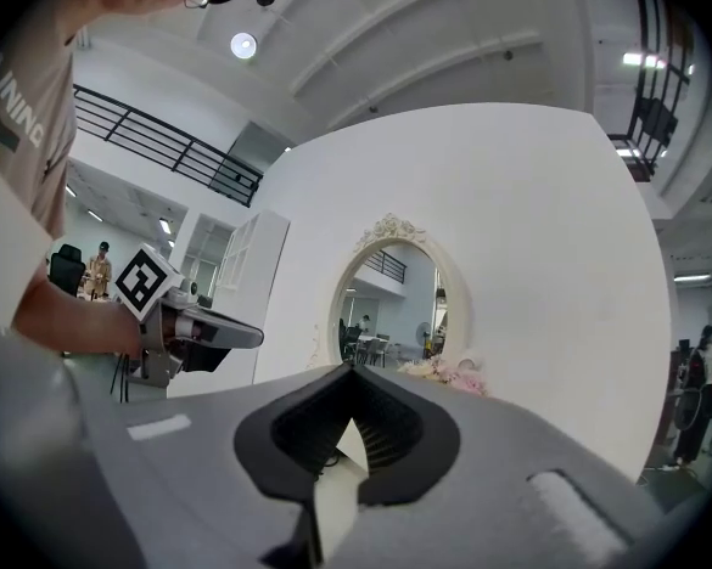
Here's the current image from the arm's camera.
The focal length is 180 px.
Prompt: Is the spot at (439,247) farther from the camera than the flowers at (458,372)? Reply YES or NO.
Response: YES.

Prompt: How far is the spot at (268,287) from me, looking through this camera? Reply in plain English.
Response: The camera is separated from the spot at (268,287) by 1261 mm.

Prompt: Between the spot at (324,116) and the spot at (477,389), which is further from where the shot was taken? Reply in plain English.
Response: Of the spot at (477,389) and the spot at (324,116), the more distant from the viewpoint is the spot at (324,116).

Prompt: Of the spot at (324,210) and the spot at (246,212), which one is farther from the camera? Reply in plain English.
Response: Of the spot at (246,212) and the spot at (324,210), the one with the larger depth is the spot at (246,212).

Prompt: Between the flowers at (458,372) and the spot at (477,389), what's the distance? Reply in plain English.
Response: Taking depth into account, the flowers at (458,372) and the spot at (477,389) are 50 mm apart.

